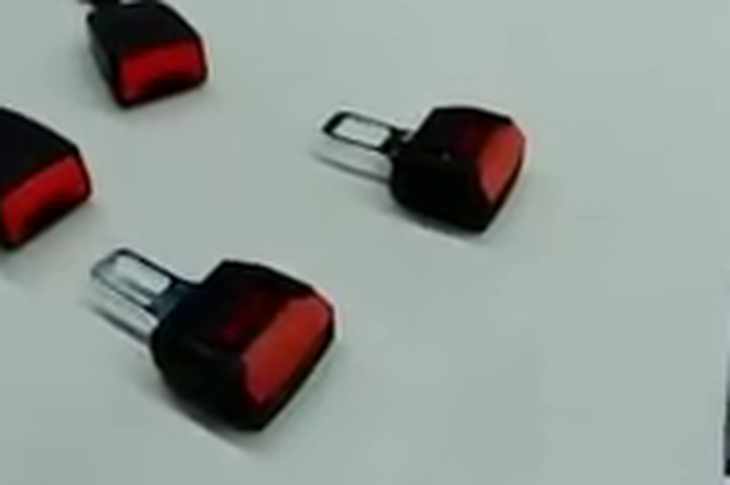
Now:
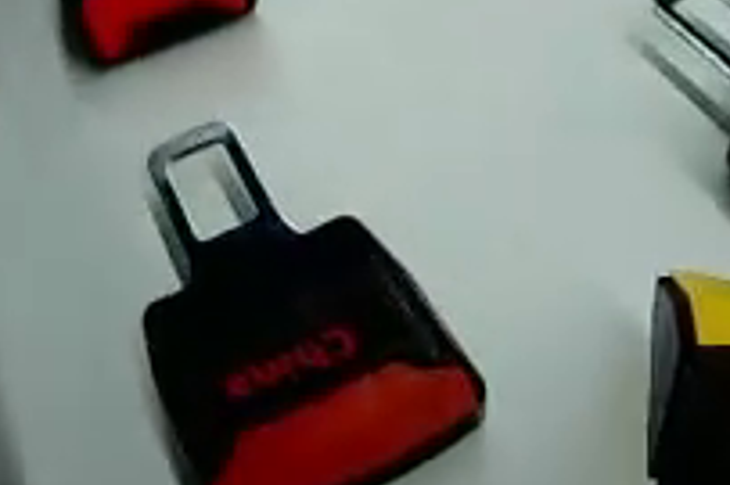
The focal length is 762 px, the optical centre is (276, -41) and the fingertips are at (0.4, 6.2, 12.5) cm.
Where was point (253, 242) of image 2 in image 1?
[181, 289]
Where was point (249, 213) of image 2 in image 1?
[167, 279]
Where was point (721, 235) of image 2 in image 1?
[402, 229]
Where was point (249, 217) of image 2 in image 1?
[168, 281]
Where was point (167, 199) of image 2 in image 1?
[113, 289]
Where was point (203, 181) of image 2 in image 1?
[131, 270]
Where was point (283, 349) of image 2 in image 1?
[237, 311]
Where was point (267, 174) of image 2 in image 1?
[160, 261]
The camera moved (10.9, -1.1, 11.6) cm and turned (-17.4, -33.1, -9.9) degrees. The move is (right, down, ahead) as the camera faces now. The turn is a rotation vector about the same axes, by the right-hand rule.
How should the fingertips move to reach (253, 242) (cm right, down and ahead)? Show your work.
Match in image 1: (181, 289)
Lens distortion: noticeable, but triangulation still works here
Corrected for the turn = (181, 289) rotated by (17.4, 33.1, 9.9) degrees = (599, 69)
Disparity in x = 599 - 253 = 346 px
Pixels from centre = 599 - 276 = 323 px
Depth = (focal length * move right - pixels from centre * move ahead) / disparity = (762 * 10.9 - 323 * 11.6) / 346 = (8305.8 - 3746.8) / 346 = 4559 / 346 = 13.2 cm
Right of the camera ~ -0.4 cm
Down from the camera ~ 5.2 cm
From the fingertips = (right, down, depth) - fingertips = (-0.4, 5.2, 13.2) - (0.4, 6.2, 12.5) = (-0.8, -1.0, 0.7) cm
Between the fingers? maybe
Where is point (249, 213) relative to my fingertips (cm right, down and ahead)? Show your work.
Match in image 1: (167, 279)
Lens distortion: too large to triangulate
Estimated depth ~ 15.5 cm
Right of the camera ~ -0.6 cm
Down from the camera ~ 5.4 cm
From the fingertips = (right, down, depth) - fingertips = (-0.6, 5.4, 15.5) - (0.4, 6.2, 12.5) = (-1.0, -0.8, 3.0) cm
Between the fingers? no
